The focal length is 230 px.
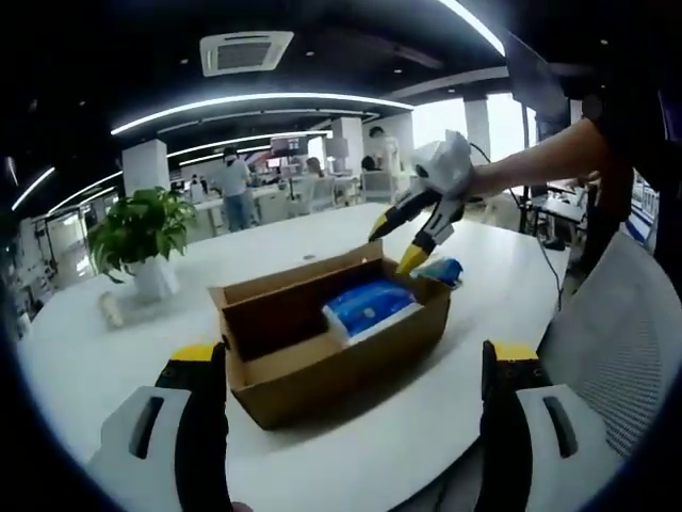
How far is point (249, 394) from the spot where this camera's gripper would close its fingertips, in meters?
0.127

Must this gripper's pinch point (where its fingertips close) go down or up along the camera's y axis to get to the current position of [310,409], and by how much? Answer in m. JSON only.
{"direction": "down", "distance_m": 0.133}

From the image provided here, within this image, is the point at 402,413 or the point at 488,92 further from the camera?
the point at 488,92

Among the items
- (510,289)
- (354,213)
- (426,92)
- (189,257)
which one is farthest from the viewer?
(426,92)

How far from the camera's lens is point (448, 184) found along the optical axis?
259 millimetres

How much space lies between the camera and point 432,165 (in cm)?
25.0

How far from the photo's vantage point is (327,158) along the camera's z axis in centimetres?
389.3

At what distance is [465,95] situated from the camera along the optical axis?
12.707ft

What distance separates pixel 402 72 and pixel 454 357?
5.163 meters

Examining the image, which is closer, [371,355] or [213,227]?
[371,355]

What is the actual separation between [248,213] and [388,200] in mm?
1943

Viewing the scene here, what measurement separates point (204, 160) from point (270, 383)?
7.170m

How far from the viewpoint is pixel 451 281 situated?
43.6 centimetres

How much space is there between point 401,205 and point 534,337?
0.320 metres

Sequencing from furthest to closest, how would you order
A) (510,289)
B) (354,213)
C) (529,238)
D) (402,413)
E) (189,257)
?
(354,213)
(189,257)
(529,238)
(510,289)
(402,413)

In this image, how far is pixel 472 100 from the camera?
3803 millimetres

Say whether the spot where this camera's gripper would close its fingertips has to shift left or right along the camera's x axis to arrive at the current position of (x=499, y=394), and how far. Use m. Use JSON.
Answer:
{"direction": "right", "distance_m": 0.056}

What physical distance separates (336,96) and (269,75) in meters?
1.729

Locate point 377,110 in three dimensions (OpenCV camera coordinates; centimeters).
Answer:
(81.0, -405.9, 577.1)

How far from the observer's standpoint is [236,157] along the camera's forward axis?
238.3 centimetres

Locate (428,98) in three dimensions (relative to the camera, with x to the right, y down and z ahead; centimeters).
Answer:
(199.8, -379.5, 459.2)

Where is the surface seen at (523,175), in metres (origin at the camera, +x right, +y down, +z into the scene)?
(0.252, -0.105, 0.245)

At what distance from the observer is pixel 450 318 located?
0.352 m

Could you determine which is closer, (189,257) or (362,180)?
(189,257)

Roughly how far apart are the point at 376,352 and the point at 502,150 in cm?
522.4

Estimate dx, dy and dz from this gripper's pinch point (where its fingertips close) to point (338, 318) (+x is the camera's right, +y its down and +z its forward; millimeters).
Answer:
(-14, 47, 179)

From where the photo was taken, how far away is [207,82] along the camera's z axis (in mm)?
2393
